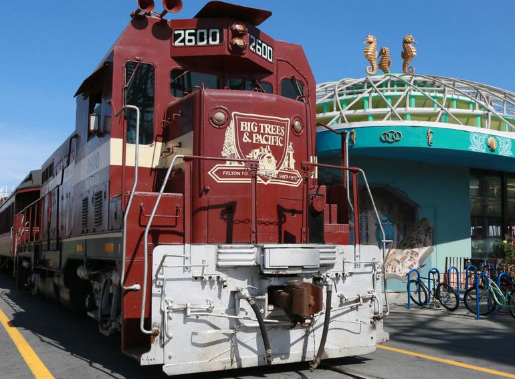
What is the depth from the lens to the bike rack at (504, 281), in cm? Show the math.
Edge pixels: (496, 281), (513, 281)
Real size across the view ≈ 33.9 cm
Size in the image = 513 − 496 = 17 px
Focal length ≈ 520 px
Depth = focal length × real size ÷ size in the image = 520 × 33.9 ÷ 17 = 1036.9 cm
